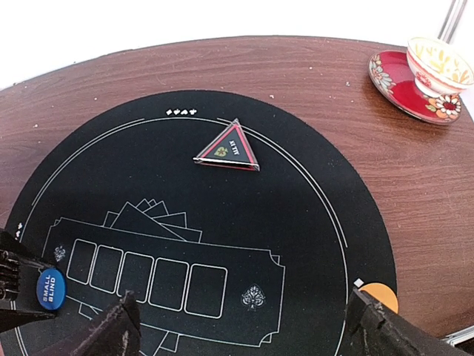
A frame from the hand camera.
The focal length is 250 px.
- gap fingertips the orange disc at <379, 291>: 15.8 centimeters.
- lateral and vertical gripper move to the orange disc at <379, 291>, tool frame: 12.1 centimeters right and 7.9 centimeters down.
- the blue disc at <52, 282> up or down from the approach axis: Down.
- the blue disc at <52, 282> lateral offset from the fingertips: 21.1 centimeters left.
